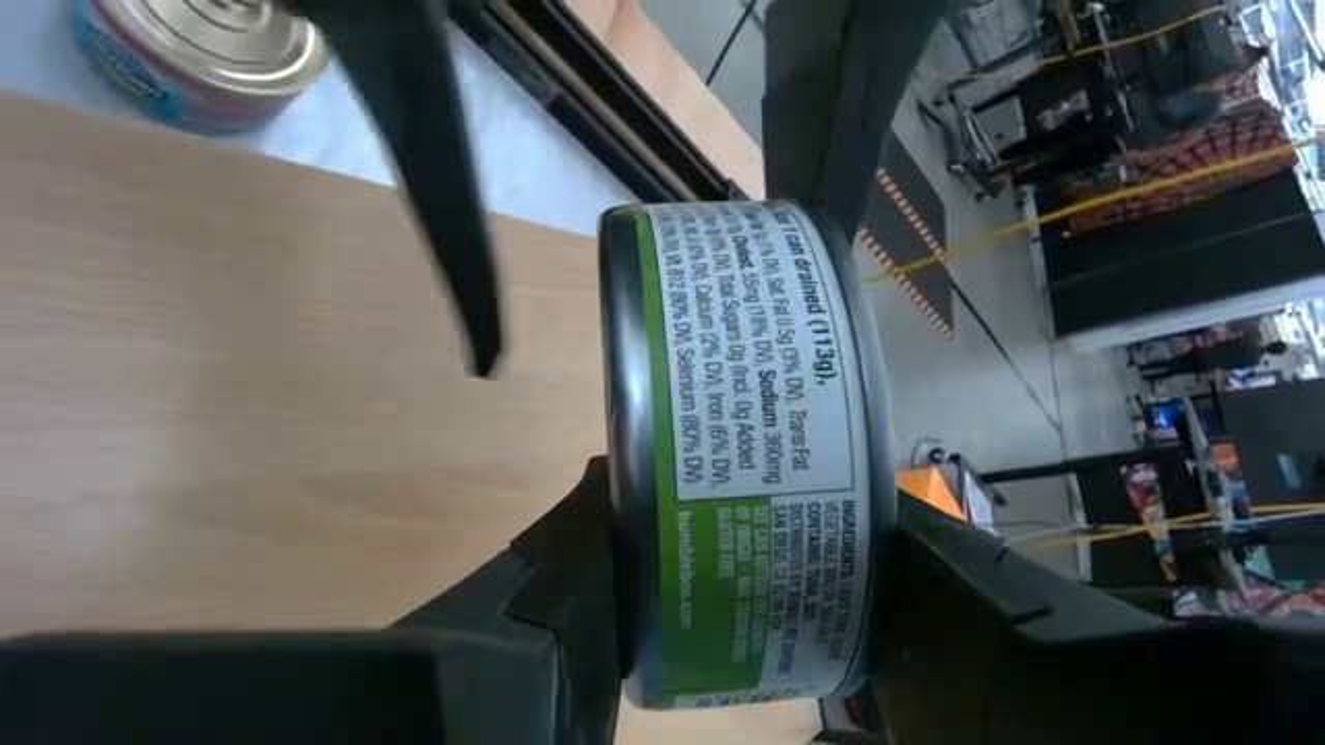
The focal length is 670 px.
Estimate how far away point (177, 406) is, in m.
0.137
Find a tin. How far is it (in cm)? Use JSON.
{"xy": [742, 354], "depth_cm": 8.5}
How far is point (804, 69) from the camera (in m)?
0.117
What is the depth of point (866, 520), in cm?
8.3
